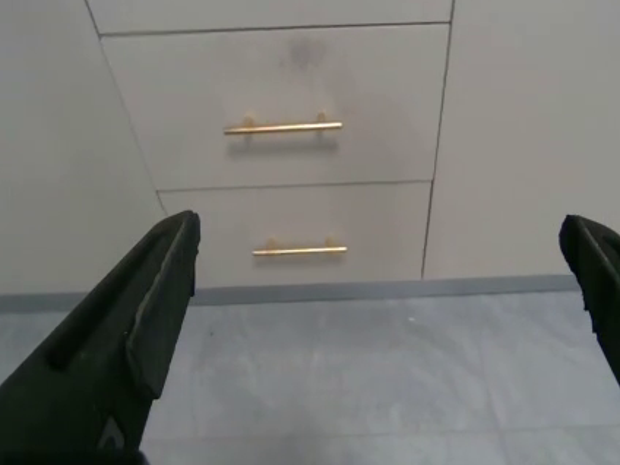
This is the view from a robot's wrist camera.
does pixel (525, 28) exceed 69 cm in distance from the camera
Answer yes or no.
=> No
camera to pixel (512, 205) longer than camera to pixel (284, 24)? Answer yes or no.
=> Yes
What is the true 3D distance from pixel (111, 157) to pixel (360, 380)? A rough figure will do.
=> 52 cm
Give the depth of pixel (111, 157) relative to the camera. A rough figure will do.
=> 70 cm
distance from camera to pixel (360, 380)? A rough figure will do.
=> 80 cm
